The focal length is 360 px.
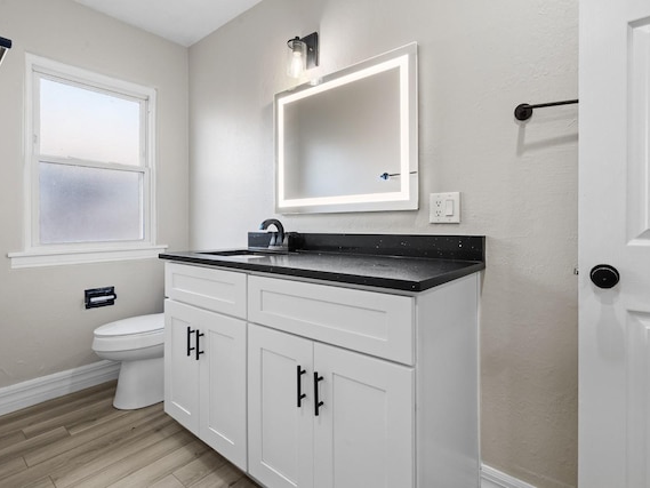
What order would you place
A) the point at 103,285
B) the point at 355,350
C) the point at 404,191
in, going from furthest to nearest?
the point at 103,285
the point at 404,191
the point at 355,350

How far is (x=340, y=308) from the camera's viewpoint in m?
1.09

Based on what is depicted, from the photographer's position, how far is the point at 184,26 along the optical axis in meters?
2.57

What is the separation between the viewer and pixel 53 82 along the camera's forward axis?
2306 millimetres

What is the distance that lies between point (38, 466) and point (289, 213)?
1.63 meters

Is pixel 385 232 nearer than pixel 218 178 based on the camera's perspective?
Yes

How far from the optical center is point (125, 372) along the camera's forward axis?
7.02 feet

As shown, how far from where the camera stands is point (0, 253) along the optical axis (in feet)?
6.84

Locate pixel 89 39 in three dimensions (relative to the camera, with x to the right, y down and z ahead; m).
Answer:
(-1.52, -1.33, 2.38)

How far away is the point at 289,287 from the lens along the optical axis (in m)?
1.24

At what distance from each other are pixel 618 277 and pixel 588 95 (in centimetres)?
52

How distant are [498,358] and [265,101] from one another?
6.25ft

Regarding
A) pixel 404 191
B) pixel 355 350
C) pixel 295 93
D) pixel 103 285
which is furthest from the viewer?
pixel 103 285

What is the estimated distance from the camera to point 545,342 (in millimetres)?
1211

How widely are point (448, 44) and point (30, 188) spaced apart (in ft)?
7.90

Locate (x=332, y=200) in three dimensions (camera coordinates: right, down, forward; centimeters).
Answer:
(4, -22, 185)

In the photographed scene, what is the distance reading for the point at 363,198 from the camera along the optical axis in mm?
1718

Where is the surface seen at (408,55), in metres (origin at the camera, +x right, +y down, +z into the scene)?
(0.36, -0.81, 1.53)

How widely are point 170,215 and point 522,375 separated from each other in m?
2.56

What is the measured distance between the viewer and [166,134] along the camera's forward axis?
9.13 ft

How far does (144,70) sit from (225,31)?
66cm

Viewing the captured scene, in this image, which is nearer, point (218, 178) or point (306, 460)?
point (306, 460)
